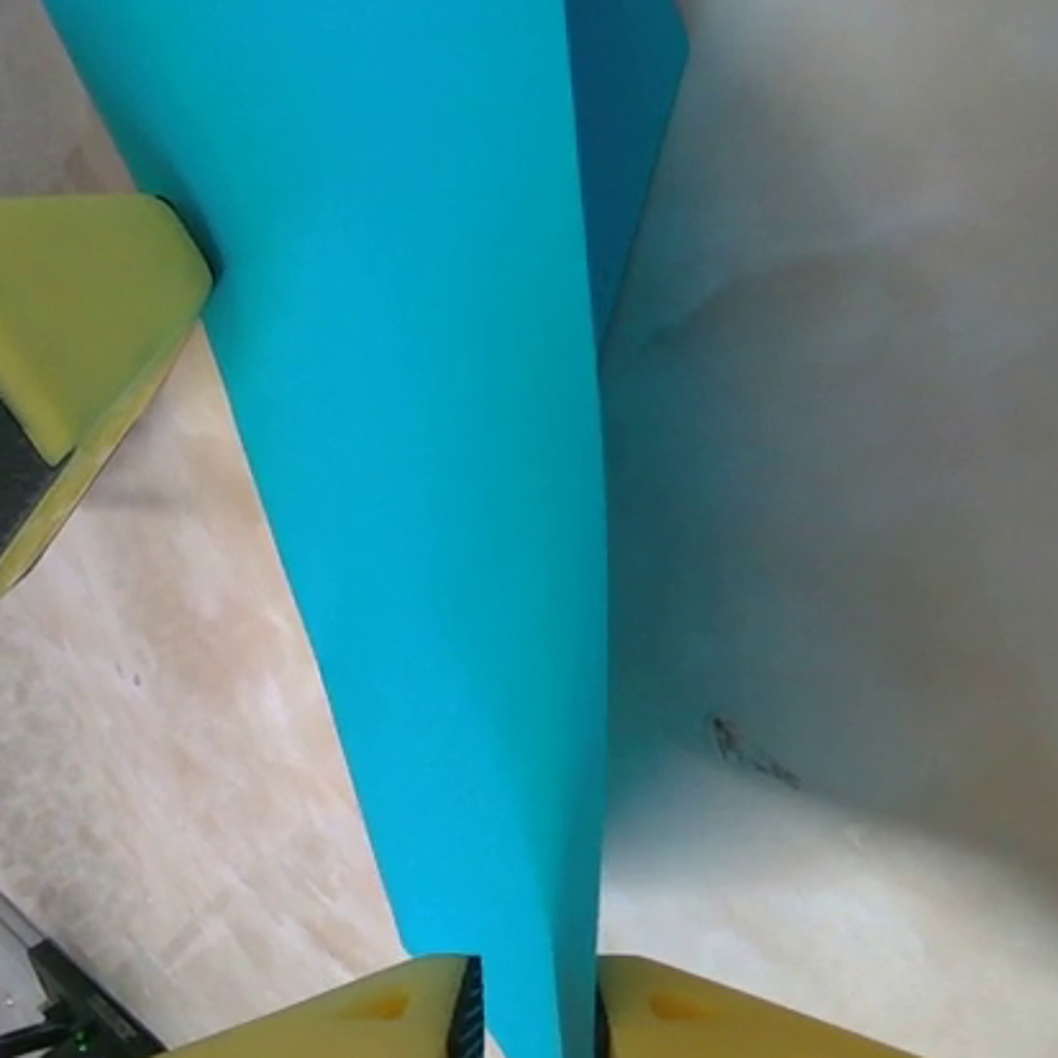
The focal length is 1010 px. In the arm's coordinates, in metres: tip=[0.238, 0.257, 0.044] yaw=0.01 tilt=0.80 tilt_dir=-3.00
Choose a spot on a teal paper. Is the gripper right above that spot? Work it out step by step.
Teal paper: at (367, 154)
Going straight down, the gripper lands at: (752, 819)
Error right in the image ≈ -0.055 m
Error up in the image ≈ 0.066 m
Image right, in the arm's axes = (cos(yaw), sin(yaw)) = (cos(0.01), sin(0.01)) = (1.000, 0.010)
Image up, in the arm's axes = (-sin(yaw), cos(yaw)) = (-0.010, 1.000)
Move = error right · image right + error up · image up = -0.055 · (1.000, 0.010) + 0.066 · (-0.010, 1.000) = (-0.056, 0.065) m
Target = tip + move = (0.238, 0.257) + (-0.056, 0.065) = (0.182, 0.322) m
Length of the move = √((-0.056)² + 0.065²) = 0.086 m
Lined up (within 0.02 m)? 0.086 ≥ 0.02, so no
